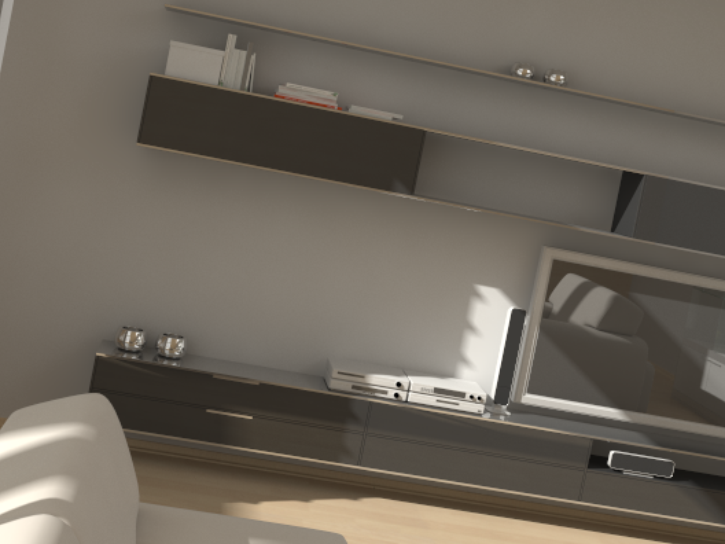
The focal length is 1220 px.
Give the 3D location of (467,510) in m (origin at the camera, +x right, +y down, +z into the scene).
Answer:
(0.48, 1.08, 5.62)

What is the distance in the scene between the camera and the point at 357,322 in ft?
18.4

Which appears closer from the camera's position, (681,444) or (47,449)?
(47,449)

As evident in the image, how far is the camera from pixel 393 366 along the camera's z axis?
18.5 feet

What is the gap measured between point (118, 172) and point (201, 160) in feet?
1.20

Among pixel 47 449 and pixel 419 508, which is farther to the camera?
pixel 419 508

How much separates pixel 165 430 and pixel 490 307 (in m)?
1.58

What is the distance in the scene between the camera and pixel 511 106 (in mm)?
5558

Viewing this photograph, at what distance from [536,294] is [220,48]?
1.81 m

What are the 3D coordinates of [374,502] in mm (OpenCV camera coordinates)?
(52, 1009, 5466)

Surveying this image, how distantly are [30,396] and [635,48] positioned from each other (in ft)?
10.4

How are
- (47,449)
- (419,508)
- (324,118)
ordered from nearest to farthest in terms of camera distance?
(47,449)
(324,118)
(419,508)

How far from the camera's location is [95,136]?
17.6 feet

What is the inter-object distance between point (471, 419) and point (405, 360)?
1.44 ft

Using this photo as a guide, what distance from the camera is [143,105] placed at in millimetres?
5363

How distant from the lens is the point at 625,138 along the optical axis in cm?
564

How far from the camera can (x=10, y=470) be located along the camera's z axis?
2341 millimetres

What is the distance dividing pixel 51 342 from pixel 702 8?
3347mm

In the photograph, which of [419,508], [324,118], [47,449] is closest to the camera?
[47,449]

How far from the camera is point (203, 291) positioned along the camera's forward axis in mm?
5504

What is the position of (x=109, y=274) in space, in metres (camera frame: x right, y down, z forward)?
(-1.13, 0.01, 5.44)

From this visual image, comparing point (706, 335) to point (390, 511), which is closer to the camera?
point (390, 511)

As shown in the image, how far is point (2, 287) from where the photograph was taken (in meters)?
5.40
